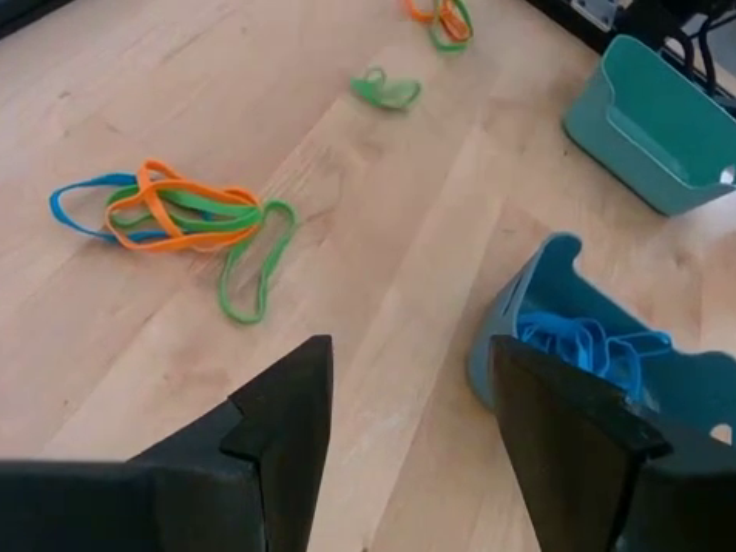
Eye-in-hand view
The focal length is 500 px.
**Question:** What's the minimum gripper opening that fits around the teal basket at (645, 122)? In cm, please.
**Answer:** 14.1 centimetres

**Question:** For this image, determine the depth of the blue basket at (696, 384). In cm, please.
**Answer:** 30.3 centimetres

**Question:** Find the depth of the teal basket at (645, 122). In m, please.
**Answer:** 0.473 metres

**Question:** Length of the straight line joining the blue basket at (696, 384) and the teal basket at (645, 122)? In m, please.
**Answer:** 0.281 metres

